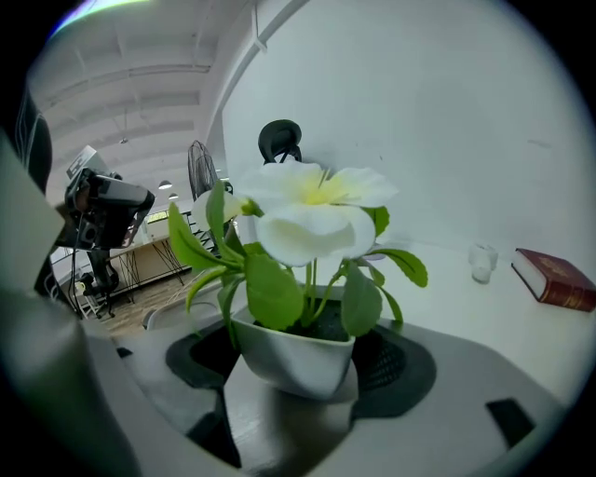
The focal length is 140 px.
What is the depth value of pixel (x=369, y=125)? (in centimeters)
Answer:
33.4 cm
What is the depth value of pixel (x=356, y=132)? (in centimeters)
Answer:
37.4 cm
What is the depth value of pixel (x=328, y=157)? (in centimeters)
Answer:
48.6 cm
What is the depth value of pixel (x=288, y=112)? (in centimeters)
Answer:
54.5 cm
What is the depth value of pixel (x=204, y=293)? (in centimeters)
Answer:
20.2 cm
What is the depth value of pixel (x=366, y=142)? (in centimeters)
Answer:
36.2 cm
